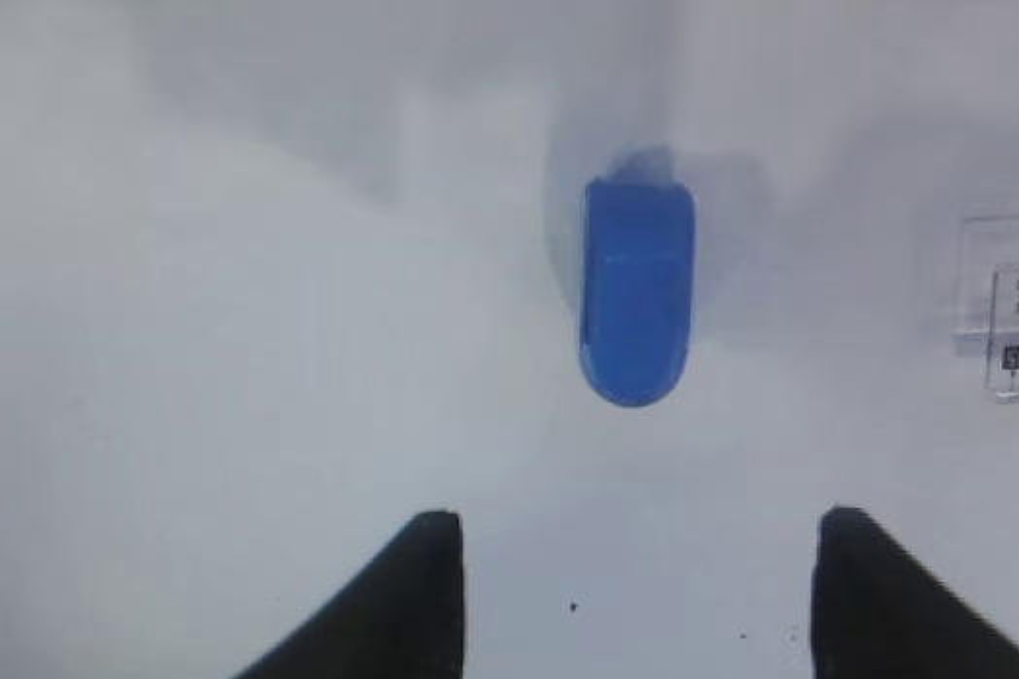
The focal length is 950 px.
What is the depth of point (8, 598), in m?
0.212
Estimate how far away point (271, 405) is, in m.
0.200
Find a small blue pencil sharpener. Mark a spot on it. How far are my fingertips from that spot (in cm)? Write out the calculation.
Where the fingertips would meet: at (641, 578), depth ~ 12.0 cm
Small blue pencil sharpener: at (636, 222), depth ~ 16.4 cm
Forward = object depth - fingertip depth = 16.4 - 12.0 = 4.4 cm
Right of the fingertips ~ 0.0 cm
Down from the fingertips ~ -4.9 cm
Distance = sqrt(forward**2 + right**2 + down**2) = sqrt(4.4**2 + 0.0**2 + (-4.9)**2) = 6.6 cm
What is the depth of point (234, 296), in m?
0.192
